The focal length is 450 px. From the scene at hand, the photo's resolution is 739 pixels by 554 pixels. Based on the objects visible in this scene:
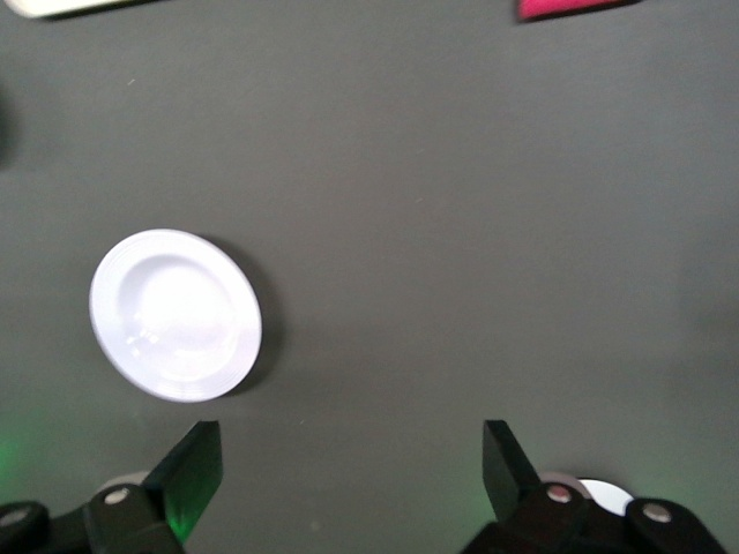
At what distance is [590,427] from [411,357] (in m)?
0.232

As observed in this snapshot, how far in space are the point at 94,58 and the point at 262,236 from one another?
0.907 feet

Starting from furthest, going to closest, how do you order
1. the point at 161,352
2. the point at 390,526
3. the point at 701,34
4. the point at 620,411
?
the point at 390,526 > the point at 161,352 > the point at 620,411 > the point at 701,34

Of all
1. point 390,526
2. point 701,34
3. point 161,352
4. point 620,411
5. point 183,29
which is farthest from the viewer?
point 390,526

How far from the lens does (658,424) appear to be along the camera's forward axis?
52.3 cm

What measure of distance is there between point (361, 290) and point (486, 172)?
0.636 ft

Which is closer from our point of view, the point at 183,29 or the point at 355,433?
the point at 183,29

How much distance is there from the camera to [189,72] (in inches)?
19.49

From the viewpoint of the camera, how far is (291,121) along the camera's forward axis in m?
0.494

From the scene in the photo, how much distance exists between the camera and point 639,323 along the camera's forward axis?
1.631 feet

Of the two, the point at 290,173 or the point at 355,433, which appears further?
the point at 355,433

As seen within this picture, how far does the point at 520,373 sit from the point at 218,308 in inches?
14.67

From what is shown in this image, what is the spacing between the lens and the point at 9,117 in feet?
1.773

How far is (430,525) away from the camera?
1.984 feet

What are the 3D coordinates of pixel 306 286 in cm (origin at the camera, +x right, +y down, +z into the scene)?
(-8.0, 1.0, 54.3)

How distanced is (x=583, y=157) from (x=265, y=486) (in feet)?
1.919

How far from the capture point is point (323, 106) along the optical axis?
0.485m

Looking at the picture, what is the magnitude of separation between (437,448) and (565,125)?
1.346 feet

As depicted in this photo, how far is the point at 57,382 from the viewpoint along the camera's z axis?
633 mm

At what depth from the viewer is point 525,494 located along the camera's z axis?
0.111 m

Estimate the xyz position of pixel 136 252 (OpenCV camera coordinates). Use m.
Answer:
(-0.281, -0.031, 0.528)

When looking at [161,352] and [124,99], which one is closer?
[124,99]

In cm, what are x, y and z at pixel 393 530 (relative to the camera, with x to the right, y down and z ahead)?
(2.8, 35.0, 61.6)
